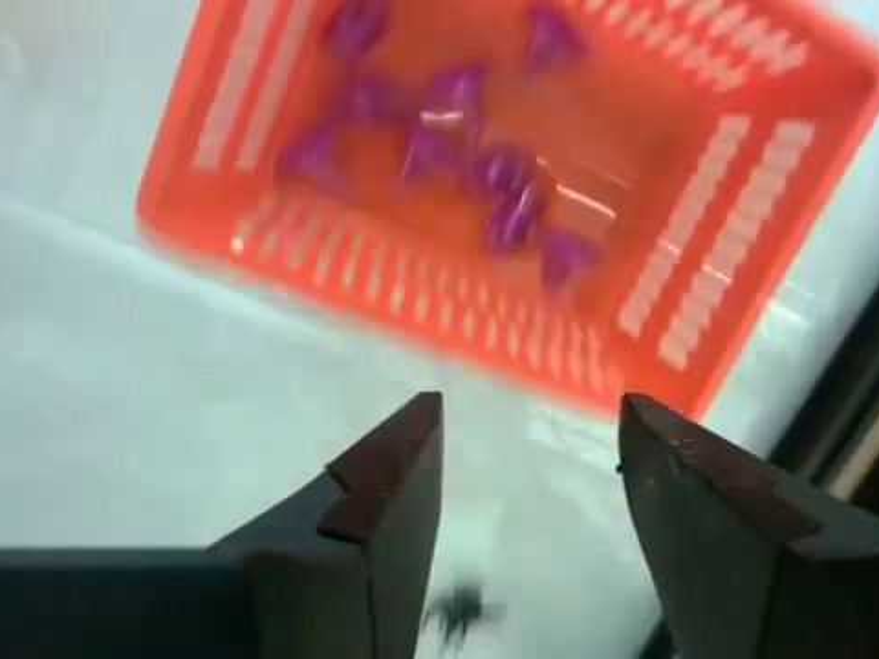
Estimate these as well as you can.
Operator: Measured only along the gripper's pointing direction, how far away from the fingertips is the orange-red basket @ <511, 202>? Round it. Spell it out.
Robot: ten centimetres
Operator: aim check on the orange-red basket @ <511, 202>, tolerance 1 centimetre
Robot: no
